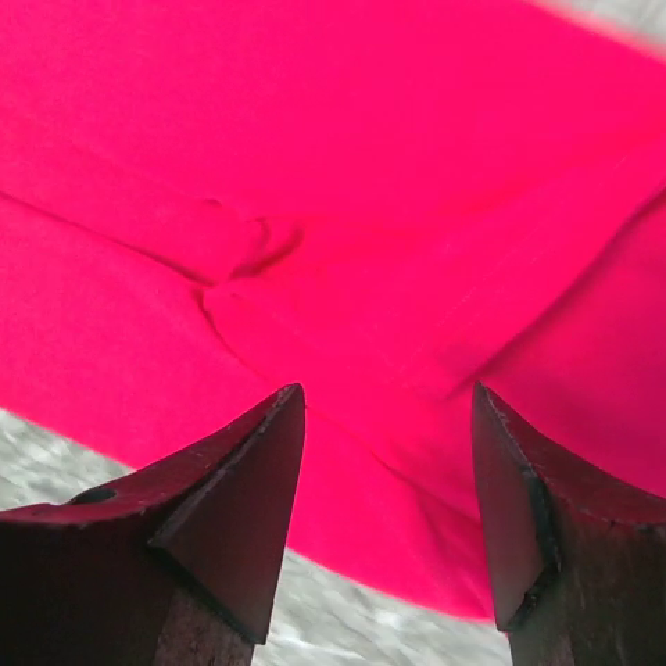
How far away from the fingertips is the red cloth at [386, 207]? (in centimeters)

Approx. 8.2 centimetres.

